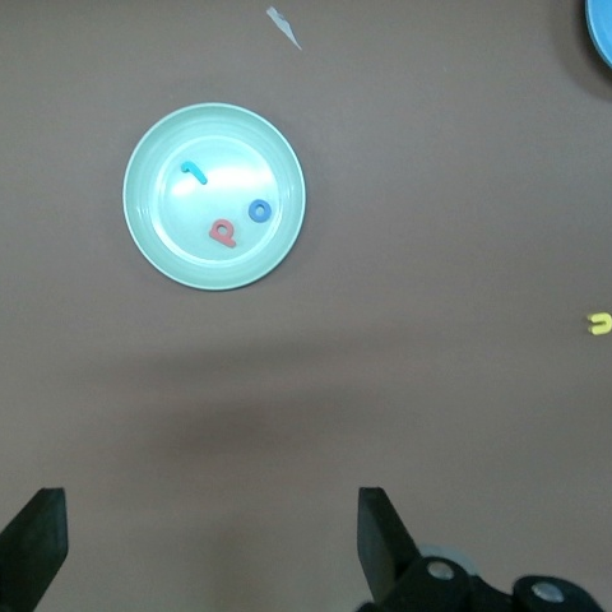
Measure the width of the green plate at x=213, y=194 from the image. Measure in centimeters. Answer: 20 centimeters.
